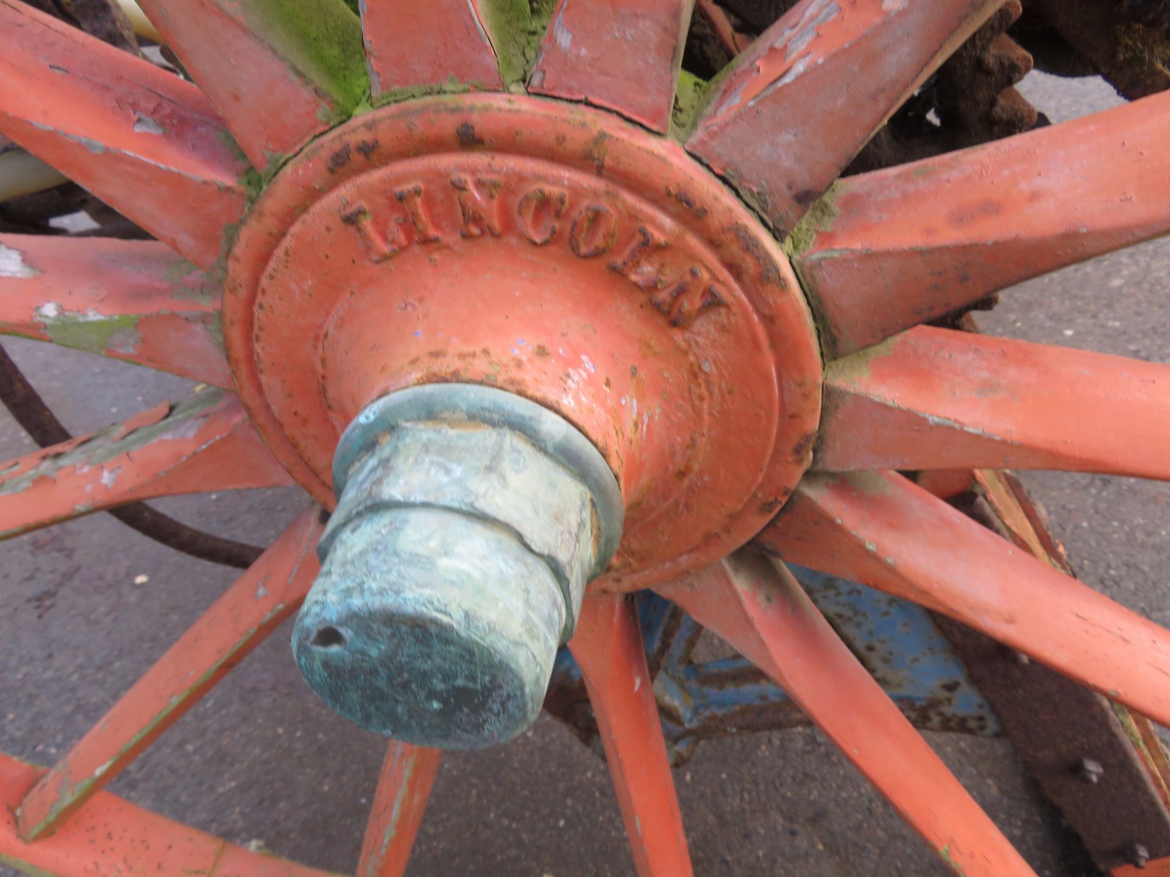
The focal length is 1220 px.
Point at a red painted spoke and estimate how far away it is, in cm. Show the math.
Location: (178, 676)
Endpoints: (21, 835), (321, 528)
Span in pixels = sqrt((321 - 21)^2 + (835 - 528)^2) = 429 px
Actual span ≈ 20.0 cm
Distance from the camera = focal length * actual span / span in pixels = 1220 * 20.0 / 429 = 56.9 cm
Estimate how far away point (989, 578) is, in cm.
47.9
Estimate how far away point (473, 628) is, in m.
0.369
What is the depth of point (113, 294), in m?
0.511
